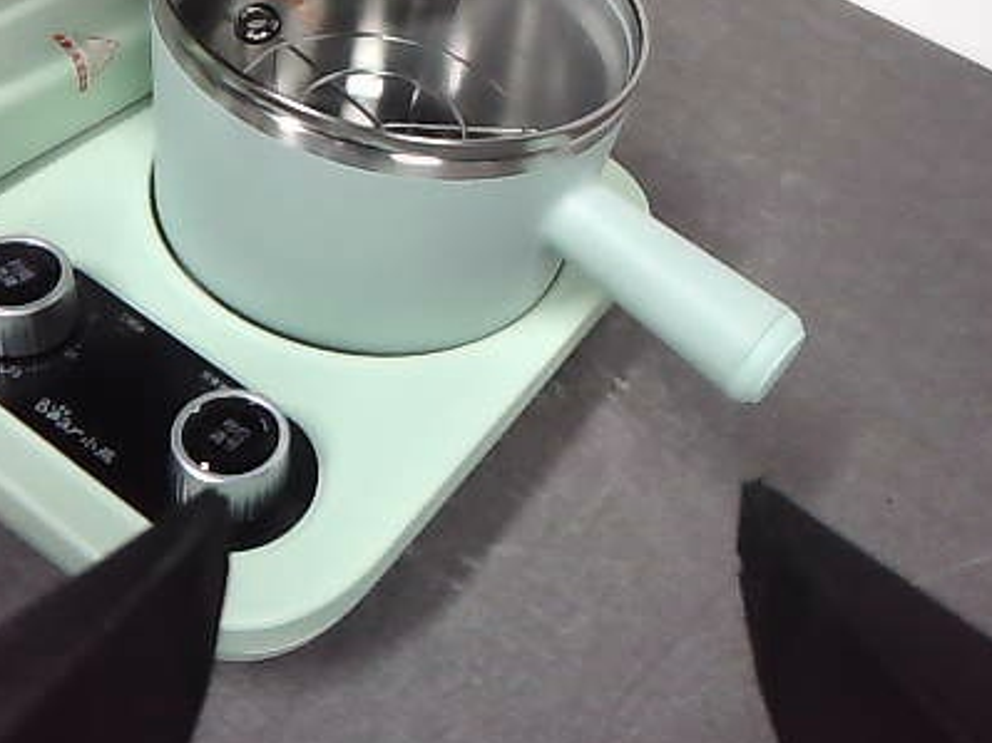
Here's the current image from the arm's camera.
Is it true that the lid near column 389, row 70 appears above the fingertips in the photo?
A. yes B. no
A
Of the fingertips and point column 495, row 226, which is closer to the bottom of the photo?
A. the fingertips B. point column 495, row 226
A
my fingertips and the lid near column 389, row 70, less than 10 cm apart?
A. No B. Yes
A
